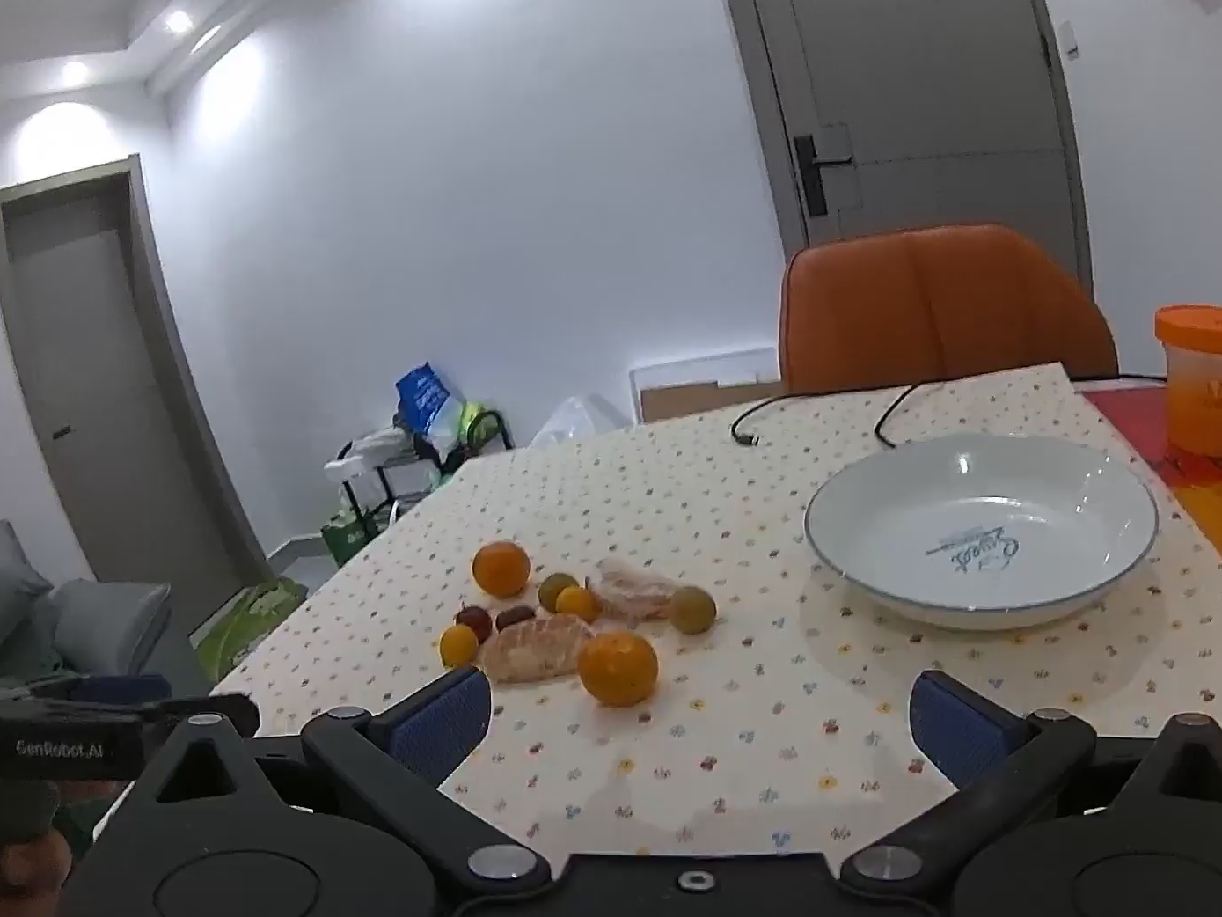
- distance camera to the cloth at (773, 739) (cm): 28.0
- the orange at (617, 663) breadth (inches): 1.6
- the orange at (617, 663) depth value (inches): 12.3
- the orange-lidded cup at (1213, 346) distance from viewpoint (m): 0.363
